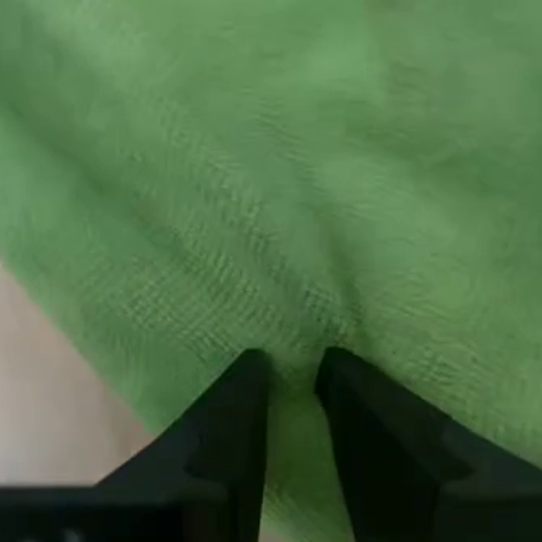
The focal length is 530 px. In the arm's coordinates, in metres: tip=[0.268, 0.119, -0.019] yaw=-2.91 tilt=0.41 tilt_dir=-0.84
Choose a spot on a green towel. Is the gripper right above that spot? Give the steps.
Green towel: pixel (289, 352)
Going straight down, the gripper lands at: (312, 374)
Offset right in the picture ≈ -0.004 m
Offset up in the picture ≈ 0.004 m
Picture right, in the arm's axes = (cos(yaw), sin(yaw)) = (cos(-2.91), sin(-2.91)) = (-0.973, -0.230)
Picture up, in the arm's axes = (-sin(yaw), cos(yaw)) = (0.230, -0.973)
Move = offset right × picture right + offset up × picture up = -0.004 × (-0.973, -0.230) + 0.004 × (0.230, -0.973) = (0.005, -0.003) m
New position = tip + move = (0.268, 0.119) + (0.005, -0.003) = (0.273, 0.116) m
Distance to move = √(0.005² + (-0.003)²) = 0.006 m
Lined up (within 0.02 m)? 0.006 < 0.02, so yes
